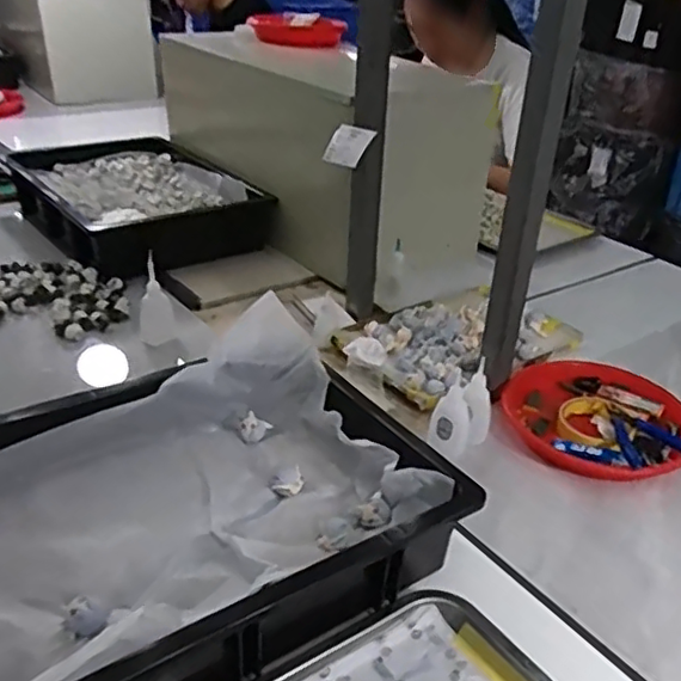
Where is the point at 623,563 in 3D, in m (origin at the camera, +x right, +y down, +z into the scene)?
(0.266, 0.209, 0.630)

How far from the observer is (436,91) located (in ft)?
4.15

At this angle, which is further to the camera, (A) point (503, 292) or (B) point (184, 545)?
(A) point (503, 292)

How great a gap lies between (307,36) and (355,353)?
110.5 centimetres

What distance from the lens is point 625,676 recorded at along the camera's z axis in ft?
1.72

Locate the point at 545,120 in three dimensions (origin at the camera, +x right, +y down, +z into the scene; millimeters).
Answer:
(195, -205, 692)

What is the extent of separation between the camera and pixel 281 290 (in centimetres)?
125.9

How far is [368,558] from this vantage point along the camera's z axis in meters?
0.51

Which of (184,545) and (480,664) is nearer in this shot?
(480,664)

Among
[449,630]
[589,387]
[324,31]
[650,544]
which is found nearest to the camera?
[449,630]

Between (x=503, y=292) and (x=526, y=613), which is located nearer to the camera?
(x=526, y=613)

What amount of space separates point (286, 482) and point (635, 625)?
1.095 feet

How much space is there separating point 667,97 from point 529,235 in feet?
7.16

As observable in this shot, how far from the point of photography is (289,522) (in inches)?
24.56

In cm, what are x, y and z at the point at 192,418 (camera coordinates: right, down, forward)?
(-16.1, 8.8, 78.2)

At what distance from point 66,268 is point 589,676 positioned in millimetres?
1275

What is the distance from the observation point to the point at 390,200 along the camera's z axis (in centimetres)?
129.1

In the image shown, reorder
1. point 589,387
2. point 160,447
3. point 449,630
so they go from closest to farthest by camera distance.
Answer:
1. point 449,630
2. point 160,447
3. point 589,387

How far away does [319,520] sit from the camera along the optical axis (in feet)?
2.00

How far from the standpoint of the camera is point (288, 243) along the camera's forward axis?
1.50 metres

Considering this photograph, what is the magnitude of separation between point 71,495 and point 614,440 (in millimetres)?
567

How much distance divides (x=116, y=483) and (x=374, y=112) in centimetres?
58.4

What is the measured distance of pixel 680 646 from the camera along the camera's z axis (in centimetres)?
54.7
